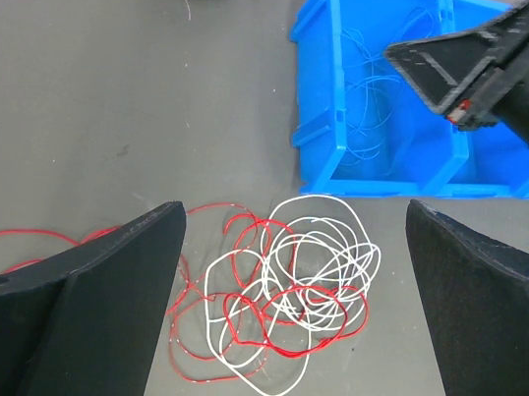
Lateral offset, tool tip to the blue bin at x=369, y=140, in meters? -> 0.099 meters right
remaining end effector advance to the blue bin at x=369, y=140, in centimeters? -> 26.2 centimeters
